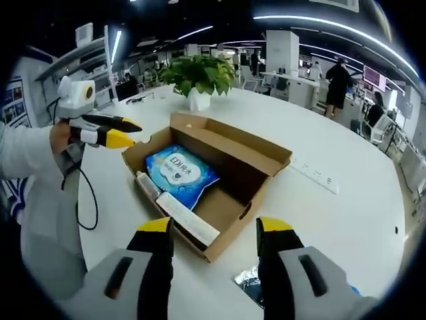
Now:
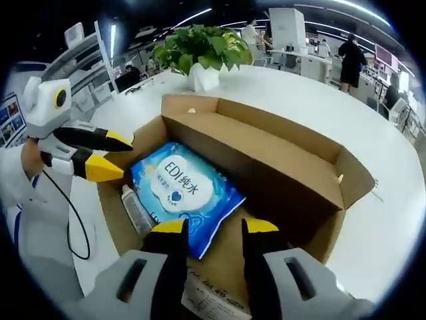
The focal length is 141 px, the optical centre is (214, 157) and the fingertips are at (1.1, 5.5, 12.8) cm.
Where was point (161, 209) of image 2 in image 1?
[167, 183]
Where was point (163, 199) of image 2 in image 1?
[169, 177]
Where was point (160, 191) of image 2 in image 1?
[167, 173]
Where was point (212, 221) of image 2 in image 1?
[199, 190]
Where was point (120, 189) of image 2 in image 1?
[135, 173]
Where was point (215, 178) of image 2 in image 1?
[202, 166]
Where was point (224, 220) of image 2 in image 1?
[206, 188]
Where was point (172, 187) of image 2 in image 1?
[175, 170]
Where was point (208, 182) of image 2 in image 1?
[197, 168]
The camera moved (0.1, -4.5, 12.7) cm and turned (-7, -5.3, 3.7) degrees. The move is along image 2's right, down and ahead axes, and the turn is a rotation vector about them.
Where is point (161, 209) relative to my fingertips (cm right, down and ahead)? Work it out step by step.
Same point in image 1: (167, 183)
Lens distortion: small
With the camera's turn undone = (167, 183) rotated by (7, 5.3, -3.7) degrees = (183, 167)
Shift in y = 167 - 209 = -42 px
Pixels from centre = 167 - 157 = 10 px
Depth = (focal length · move down - pixels from centre · move ahead) / shift = (141 · (-4.5) - 10 · 12.7) / (-42) = (-634.5 - 127) / (-42) = -761.5 / (-42) = 18.1 cm
Right of the camera ≈ -7.5 cm
Down from the camera ≈ 7.3 cm
From the fingertips = (right, down, depth) - fingertips = (-7.5, 7.3, 18.1) - (1.1, 5.5, 12.8) = (-8.6, 1.8, 5.3) cm
Would the fingertips close on that exact spot? no
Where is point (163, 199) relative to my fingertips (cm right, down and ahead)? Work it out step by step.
Same point in image 1: (169, 177)
Lens distortion: small
With the camera's turn undone = (169, 177) rotated by (7, 5.3, -3.7) degrees = (184, 162)
Shift in y = 162 - 199 = -37 px
Pixels from centre = 162 - 157 = 5 px
Depth = (focal length · move down - pixels from centre · move ahead) / shift = (141 · (-4.5) - 5 · 12.7) / (-37) = (-634.5 - 63.5) / (-37) = -698 / (-37) = 18.9 cm
Right of the camera ≈ -7.4 cm
Down from the camera ≈ 6.1 cm
From the fingertips = (right, down, depth) - fingertips = (-7.4, 6.1, 18.9) - (1.1, 5.5, 12.8) = (-8.5, 0.6, 6.1) cm
Would the fingertips close on that exact spot? no
